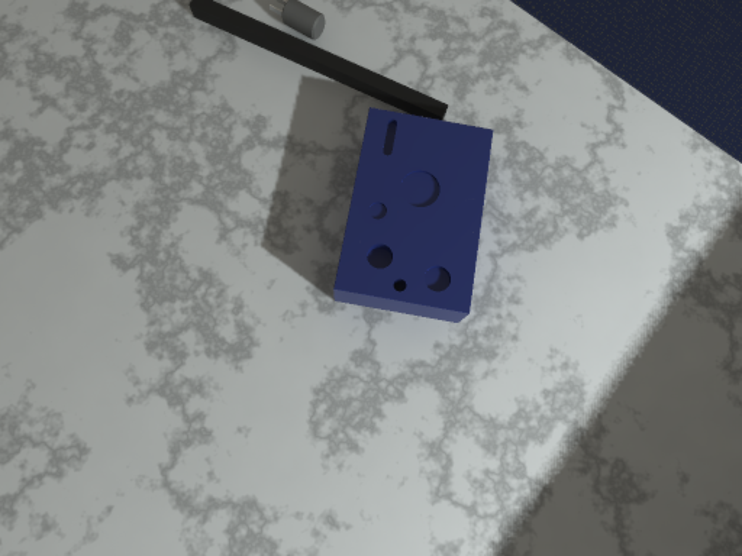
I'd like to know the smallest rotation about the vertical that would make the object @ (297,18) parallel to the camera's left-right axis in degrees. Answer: 31
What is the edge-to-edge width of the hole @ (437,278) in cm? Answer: 2.3
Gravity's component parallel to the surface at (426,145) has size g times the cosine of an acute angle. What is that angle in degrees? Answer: 90
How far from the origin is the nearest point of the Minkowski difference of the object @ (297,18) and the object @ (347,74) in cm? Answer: 1.2
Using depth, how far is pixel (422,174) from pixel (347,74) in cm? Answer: 14.4
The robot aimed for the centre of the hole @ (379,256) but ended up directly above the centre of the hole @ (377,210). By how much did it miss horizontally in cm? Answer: 4.2
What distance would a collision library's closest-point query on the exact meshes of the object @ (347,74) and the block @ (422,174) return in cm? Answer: 2.2
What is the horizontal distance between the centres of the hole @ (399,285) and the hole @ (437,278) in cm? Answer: 3.3
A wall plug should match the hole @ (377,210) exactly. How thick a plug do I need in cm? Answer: 1.6
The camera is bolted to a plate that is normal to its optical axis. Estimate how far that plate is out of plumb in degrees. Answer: 75
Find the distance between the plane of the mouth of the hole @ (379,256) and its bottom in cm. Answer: 1.2
